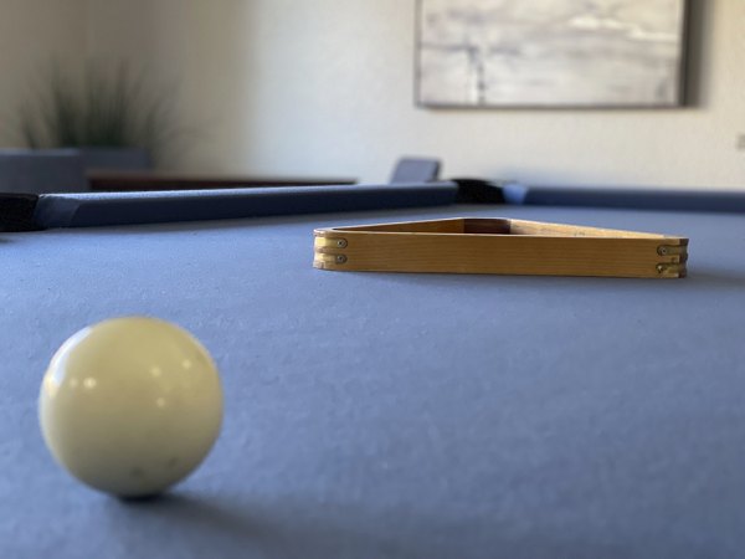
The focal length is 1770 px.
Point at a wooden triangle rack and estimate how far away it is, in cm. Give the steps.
Position in the image: (499, 247)
Opposite edges: (317, 244), (686, 255)
Apparent span = √((686 − 317)² + (255 − 244)²) = 369 px
Real span ≈ 28.5 cm
Distance from the camera = focal length × real span / apparent span = 1770 × 28.5 / 369 = 136.7 cm
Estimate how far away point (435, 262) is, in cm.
137.2
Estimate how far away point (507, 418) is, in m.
1.05
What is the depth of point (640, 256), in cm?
136.4
